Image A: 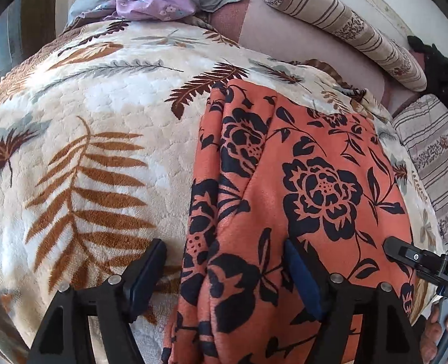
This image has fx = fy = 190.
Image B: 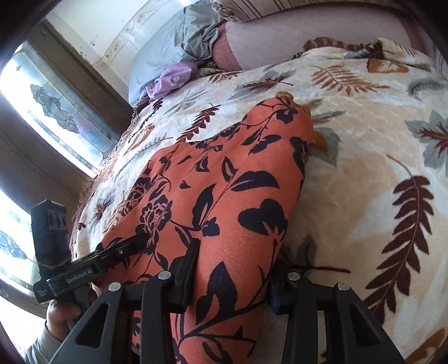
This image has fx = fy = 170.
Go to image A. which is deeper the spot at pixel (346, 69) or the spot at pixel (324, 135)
The spot at pixel (346, 69)
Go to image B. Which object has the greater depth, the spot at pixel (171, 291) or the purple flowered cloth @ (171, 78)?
The purple flowered cloth @ (171, 78)
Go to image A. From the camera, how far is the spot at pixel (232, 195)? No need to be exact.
10 cm
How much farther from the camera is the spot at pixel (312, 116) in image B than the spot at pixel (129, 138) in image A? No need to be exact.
5 cm
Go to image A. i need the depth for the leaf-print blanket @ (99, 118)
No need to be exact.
16 cm
